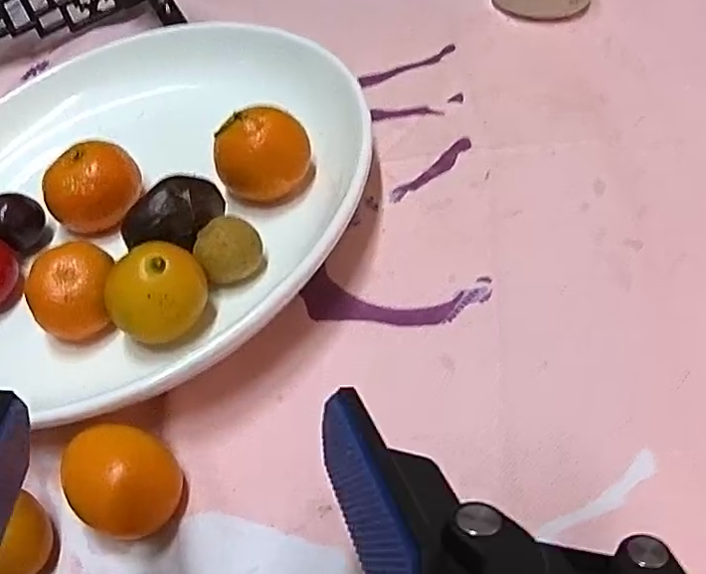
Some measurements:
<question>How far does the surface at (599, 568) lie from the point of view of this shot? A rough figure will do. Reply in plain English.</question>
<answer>The depth is 8 centimeters.</answer>
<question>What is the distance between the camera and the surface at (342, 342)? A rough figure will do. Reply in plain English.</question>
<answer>The depth is 22 centimeters.</answer>
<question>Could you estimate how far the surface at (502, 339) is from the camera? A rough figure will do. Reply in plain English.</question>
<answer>Estimated at 21 centimeters.</answer>
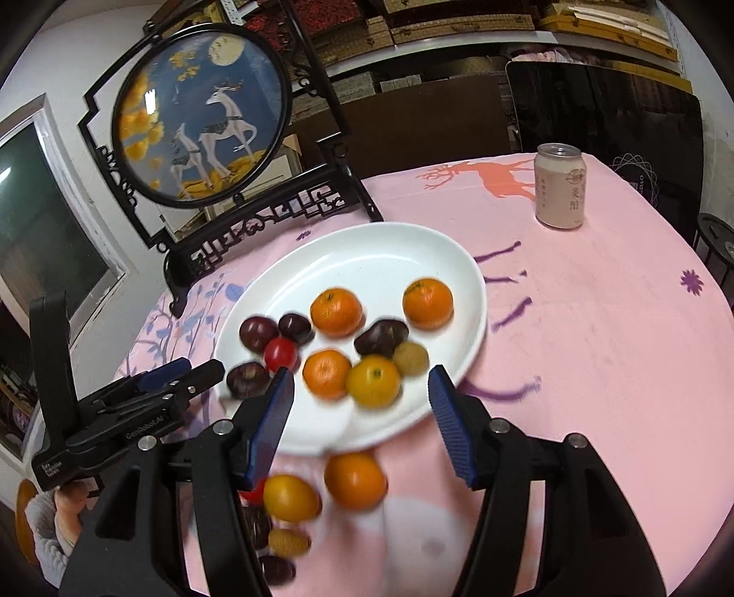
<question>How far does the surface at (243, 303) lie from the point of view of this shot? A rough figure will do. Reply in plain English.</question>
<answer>The depth is 30 centimeters.</answer>
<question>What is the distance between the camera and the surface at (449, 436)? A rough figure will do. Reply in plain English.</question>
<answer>The depth is 9 centimeters.</answer>
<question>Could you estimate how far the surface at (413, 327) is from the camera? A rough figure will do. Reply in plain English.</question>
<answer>Estimated at 24 centimeters.</answer>
